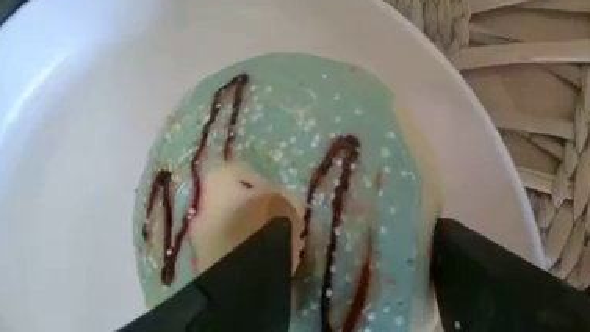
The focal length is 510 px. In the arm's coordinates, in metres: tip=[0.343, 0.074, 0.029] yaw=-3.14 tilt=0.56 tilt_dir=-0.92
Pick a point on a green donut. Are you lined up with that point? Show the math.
Green donut: pixel (360, 204)
Spot straight below the gripper: (369, 248)
Offset right in the picture ≈ 0.001 m
Offset up in the picture ≈ 0.009 m
Picture right, in the arm's axes = (cos(yaw), sin(yaw)) = (cos(-3.14), sin(-3.14)) = (-1.000, -0.002)
Picture up, in the arm's axes = (-sin(yaw), cos(yaw)) = (0.002, -1.000)
Move = offset right · picture right + offset up · picture up = 0.001 · (-1.000, -0.002) + 0.009 · (0.002, -1.000) = (-0.001, -0.009) m
Target = tip + move = (0.343, 0.074) + (-0.001, -0.009) = (0.342, 0.065) m
Distance to move = √((-0.001)² + (-0.009)²) = 0.009 m
Lined up (within 0.02 m)? 0.009 < 0.02, so yes
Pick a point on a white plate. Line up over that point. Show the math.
White plate: pixel (25, 149)
Spot straight below the gripper: (369, 248)
Offset right in the picture ≈ -0.126 m
Offset up in the picture ≈ 0.027 m
Picture right, in the arm's axes = (cos(yaw), sin(yaw)) = (cos(-3.14), sin(-3.14)) = (-1.000, -0.002)
Picture up, in the arm's axes = (-sin(yaw), cos(yaw)) = (0.002, -1.000)
Move = offset right · picture right + offset up · picture up = -0.126 · (-1.000, -0.002) + 0.027 · (0.002, -1.000) = (0.126, -0.027) m
Target = tip + move = (0.343, 0.074) + (0.126, -0.027) = (0.469, 0.047) m
Distance to move = √(0.126² + (-0.027)²) = 0.129 m
Lined up to begin with (within 0.02 m)? 0.129 ≥ 0.02, so no
